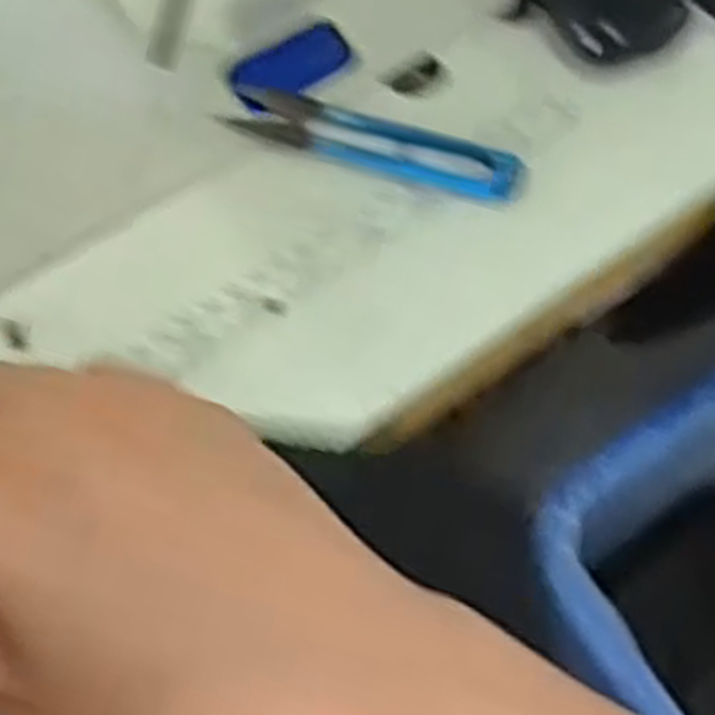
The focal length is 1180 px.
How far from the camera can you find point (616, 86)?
469mm

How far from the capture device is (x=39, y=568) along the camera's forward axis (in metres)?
0.226

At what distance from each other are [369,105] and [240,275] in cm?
8.9

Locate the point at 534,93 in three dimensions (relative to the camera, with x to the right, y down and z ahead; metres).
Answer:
(0.072, -0.107, 0.466)

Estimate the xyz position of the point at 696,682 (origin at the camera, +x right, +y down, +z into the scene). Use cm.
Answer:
(19.7, 18.6, 71.1)

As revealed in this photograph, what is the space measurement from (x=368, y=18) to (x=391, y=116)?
46mm

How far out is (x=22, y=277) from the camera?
41.8cm

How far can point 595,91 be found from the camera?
18.42 inches

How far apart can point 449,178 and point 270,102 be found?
7.5 cm

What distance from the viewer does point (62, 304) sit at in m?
0.416

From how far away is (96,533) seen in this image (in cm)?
22.8

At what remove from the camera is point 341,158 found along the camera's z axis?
444 millimetres

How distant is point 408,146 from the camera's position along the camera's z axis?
0.447m

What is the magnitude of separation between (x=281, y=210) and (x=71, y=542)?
228 mm

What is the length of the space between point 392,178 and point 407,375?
77 millimetres

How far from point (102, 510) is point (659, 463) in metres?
0.462

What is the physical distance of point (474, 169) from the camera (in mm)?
438

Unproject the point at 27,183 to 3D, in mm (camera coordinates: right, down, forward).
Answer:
(-119, -63, 423)
